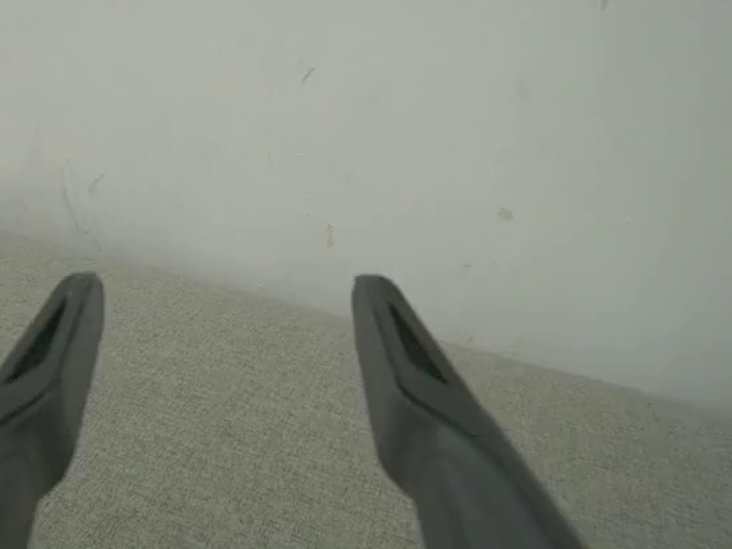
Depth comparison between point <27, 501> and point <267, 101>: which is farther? point <267, 101>
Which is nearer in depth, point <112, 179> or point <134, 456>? point <134, 456>
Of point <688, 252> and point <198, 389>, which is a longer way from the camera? point <688, 252>
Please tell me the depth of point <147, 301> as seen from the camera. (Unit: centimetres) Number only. 39.6
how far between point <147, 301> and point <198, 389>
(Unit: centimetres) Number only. 9.2
